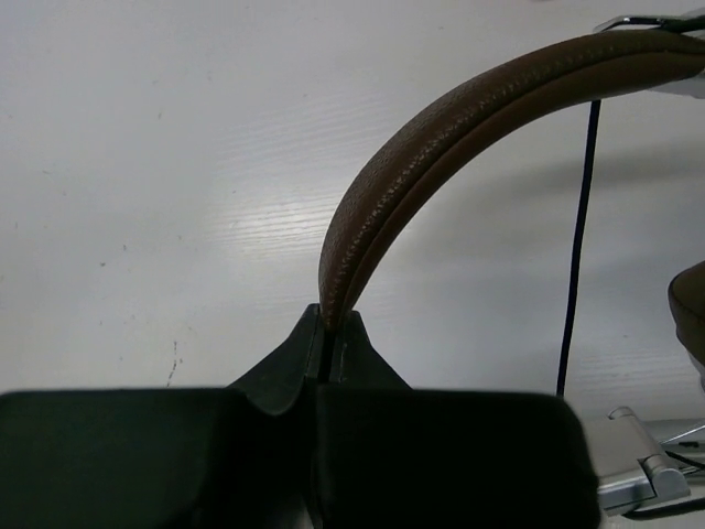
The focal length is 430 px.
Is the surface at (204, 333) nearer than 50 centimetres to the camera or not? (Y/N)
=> Y.
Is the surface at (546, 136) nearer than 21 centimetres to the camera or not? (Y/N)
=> N.
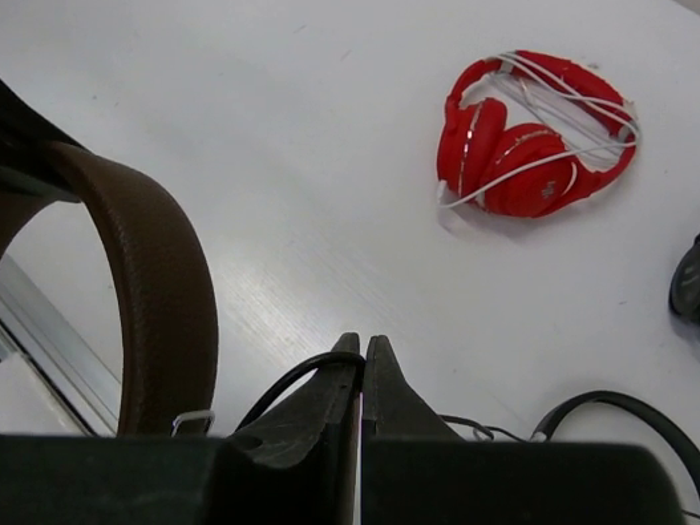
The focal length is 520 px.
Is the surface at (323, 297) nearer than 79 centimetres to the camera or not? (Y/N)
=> Y.
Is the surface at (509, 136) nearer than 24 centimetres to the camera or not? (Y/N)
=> N.
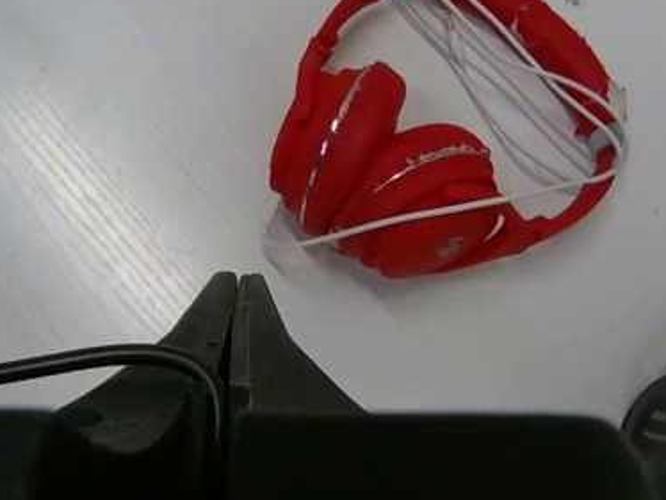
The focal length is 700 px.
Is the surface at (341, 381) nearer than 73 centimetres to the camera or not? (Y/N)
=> Y.
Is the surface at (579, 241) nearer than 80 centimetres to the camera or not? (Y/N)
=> Y.
